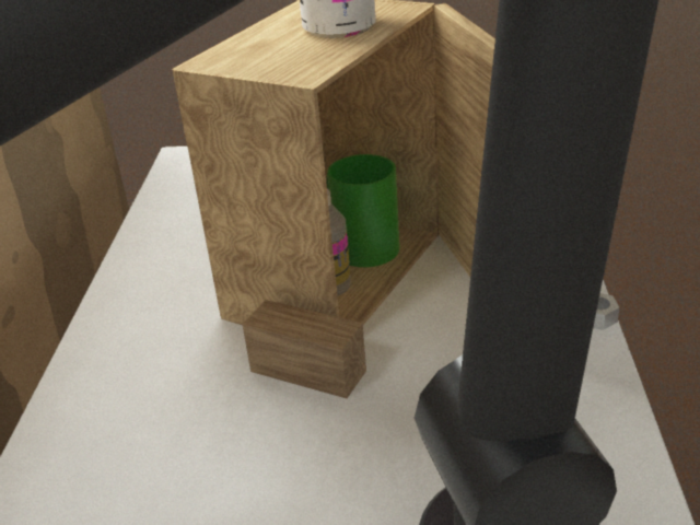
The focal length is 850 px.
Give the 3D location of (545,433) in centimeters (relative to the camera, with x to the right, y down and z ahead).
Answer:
(12.8, 11.2, 55.4)

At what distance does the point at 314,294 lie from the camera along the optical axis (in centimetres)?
89.3

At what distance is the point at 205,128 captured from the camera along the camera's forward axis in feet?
2.776

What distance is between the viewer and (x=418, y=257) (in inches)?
41.96

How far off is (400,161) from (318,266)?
0.264 metres

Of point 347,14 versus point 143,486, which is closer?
point 143,486

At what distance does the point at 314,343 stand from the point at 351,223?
0.225 meters

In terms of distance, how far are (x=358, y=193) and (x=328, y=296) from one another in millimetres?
164

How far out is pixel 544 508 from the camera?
56.6 cm

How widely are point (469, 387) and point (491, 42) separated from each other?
40.4 centimetres

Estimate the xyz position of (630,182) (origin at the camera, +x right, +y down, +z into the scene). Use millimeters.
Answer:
(890, -255, 2688)

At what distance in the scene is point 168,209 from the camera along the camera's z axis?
4.029ft

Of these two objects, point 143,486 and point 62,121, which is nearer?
point 143,486

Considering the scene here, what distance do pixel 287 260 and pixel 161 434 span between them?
216 mm

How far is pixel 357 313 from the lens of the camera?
3.186ft

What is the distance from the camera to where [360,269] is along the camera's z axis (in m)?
1.047

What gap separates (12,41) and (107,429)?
566 mm

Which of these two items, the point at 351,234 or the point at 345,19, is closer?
the point at 345,19

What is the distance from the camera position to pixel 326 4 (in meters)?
0.851

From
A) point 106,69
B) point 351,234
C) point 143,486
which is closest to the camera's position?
point 106,69

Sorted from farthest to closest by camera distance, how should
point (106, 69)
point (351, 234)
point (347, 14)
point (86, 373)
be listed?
1. point (351, 234)
2. point (86, 373)
3. point (347, 14)
4. point (106, 69)

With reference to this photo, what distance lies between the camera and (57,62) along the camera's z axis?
0.366m

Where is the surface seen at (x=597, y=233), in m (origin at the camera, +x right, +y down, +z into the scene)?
(0.141, -0.016, 0.481)
